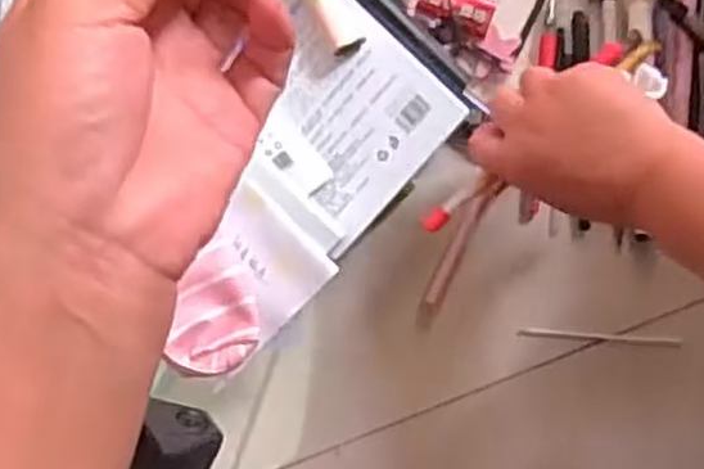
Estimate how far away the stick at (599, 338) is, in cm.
62.0
